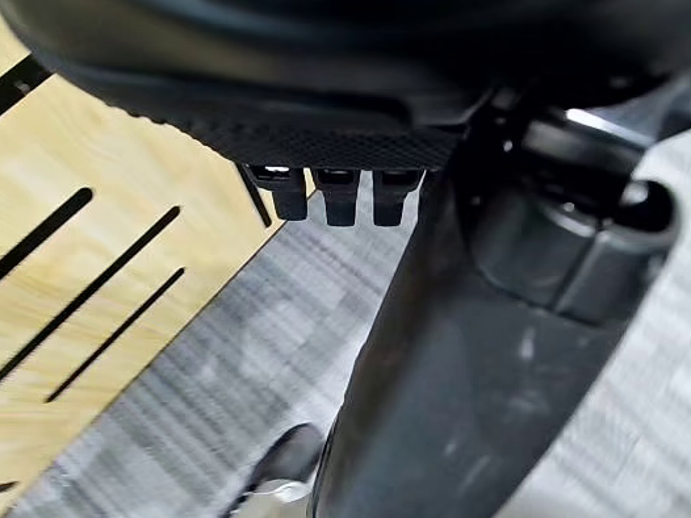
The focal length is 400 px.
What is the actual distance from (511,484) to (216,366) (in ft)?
1.993

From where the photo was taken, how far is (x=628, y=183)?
0.050 metres

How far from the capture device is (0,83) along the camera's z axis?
0.222m

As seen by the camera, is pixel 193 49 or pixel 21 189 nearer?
pixel 193 49

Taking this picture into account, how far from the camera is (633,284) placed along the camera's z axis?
4.7 cm

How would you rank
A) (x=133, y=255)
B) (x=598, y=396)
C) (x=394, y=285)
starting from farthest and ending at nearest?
(x=598, y=396) > (x=133, y=255) > (x=394, y=285)

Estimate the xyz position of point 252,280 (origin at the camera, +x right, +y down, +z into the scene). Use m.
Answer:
(-0.151, 0.036, 0.662)

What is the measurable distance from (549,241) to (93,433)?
715 mm

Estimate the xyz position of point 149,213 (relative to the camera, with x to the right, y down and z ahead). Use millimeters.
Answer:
(-175, -40, 370)

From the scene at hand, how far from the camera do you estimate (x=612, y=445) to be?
22.15 inches

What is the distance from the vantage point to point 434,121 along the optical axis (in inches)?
2.27

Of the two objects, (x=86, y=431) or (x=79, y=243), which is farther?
(x=86, y=431)

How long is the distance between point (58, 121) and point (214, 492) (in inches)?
20.03

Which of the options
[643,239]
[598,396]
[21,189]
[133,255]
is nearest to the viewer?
[643,239]

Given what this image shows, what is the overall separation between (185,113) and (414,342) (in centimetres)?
5.0

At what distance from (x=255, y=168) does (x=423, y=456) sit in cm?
8.9

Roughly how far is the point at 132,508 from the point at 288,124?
2.222 feet

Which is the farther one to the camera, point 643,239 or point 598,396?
point 598,396

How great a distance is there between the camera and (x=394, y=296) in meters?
0.068

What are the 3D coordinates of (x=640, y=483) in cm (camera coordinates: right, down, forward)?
(43.2, 32.9, 54.3)

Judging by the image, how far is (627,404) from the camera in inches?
22.91

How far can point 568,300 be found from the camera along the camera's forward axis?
4.9 cm

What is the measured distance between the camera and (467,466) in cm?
6.6
